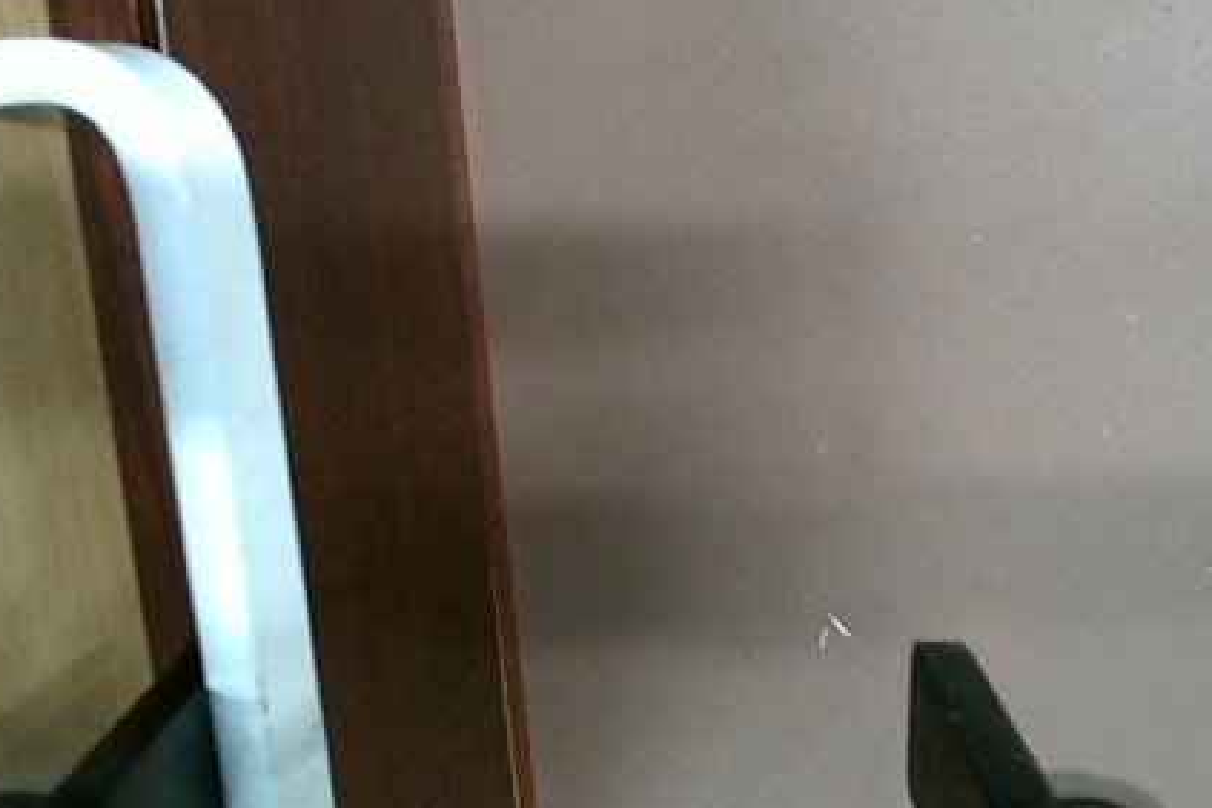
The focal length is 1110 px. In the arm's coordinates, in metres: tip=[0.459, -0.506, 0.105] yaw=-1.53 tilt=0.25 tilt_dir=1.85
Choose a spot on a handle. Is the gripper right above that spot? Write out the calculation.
Handle: at (170, 133)
Spot straight below the gripper: (723, 466)
Gap right in the image ≈ -0.030 m
Gap up in the image ≈ 0.085 m
Image right, in the arm's axes = (cos(yaw), sin(yaw)) = (cos(-1.53), sin(-1.53)) = (0.041, -0.999)
Image up, in the arm's axes = (-sin(yaw), cos(yaw)) = (0.999, 0.041)
Move = gap right × image right + gap up × image up = -0.030 × (0.041, -0.999) + 0.085 × (0.999, 0.041) = (0.084, 0.033) m
Target = tip + move = (0.459, -0.506) + (0.084, 0.033) = (0.543, -0.473) m
Length of the move = √(0.084² + 0.033²) = 0.090 m
Lined up (within 0.02 m)? 0.090 ≥ 0.02, so no
